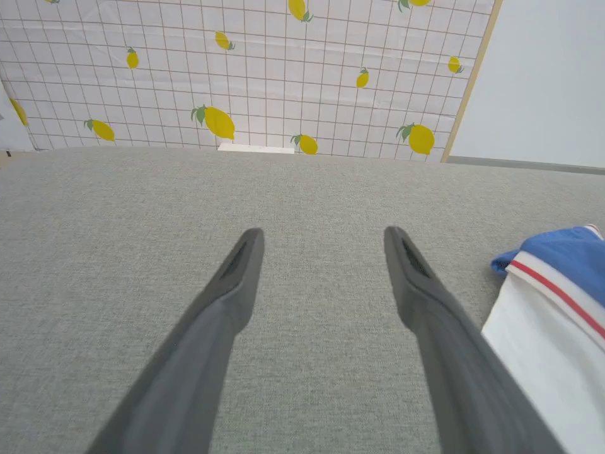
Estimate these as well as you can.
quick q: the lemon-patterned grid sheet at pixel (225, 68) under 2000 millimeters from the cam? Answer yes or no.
Yes.

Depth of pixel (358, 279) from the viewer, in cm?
Approx. 22 centimeters.

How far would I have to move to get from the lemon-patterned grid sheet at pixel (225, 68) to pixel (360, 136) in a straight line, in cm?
Approx. 41 centimeters.

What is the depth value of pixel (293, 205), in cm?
Approx. 30 centimeters.

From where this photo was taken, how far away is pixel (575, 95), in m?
Approx. 0.98 meters.

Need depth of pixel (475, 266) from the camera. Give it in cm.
Approx. 24 centimeters.

